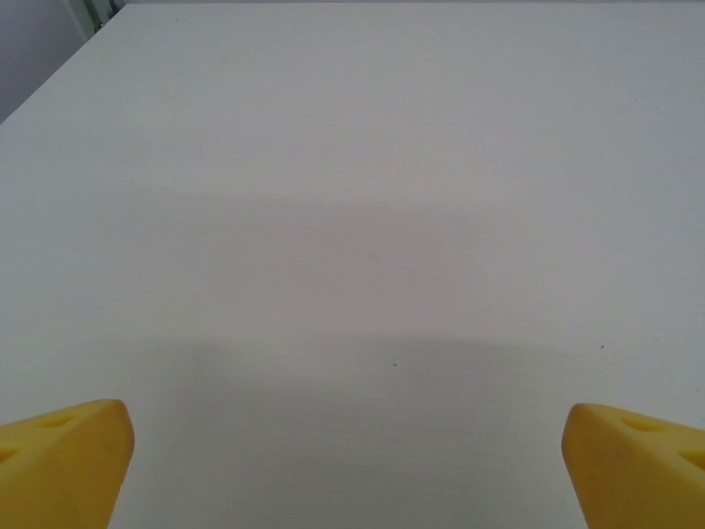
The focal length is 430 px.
Question: Say the depth of the surface at (576,79). In millimetres, please. Just the number.
Answer: 275

Question: i need the depth for the surface at (453,116)
In millimetres, please. Just the number.
Answer: 257

Question: whats closer to the camera the surface at (671,442) or the surface at (376,299)
Answer: surface at (671,442)

Question: Quick one: depth of the surface at (227,83), in millimetres? Just the number.
Answer: 293

